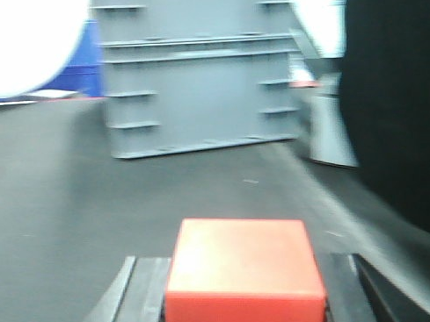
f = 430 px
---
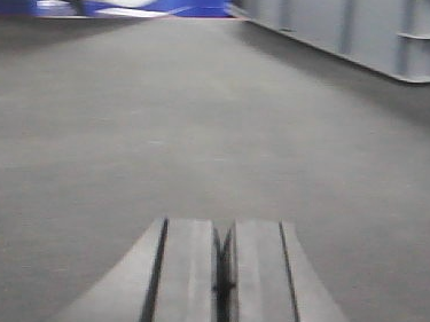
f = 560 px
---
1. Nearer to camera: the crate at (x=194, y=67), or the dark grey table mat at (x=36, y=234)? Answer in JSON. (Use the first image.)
{"result": "dark grey table mat"}
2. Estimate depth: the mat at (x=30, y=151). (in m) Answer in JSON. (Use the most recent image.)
{"result_m": 0.539}
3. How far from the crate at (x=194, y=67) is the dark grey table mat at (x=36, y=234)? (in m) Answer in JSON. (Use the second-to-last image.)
{"result_m": 0.431}
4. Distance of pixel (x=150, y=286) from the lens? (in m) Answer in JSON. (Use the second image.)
{"result_m": 0.087}
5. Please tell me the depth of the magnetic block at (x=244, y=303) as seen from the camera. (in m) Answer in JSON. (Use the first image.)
{"result_m": 0.086}
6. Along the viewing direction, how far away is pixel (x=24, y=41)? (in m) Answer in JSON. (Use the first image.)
{"result_m": 1.299}
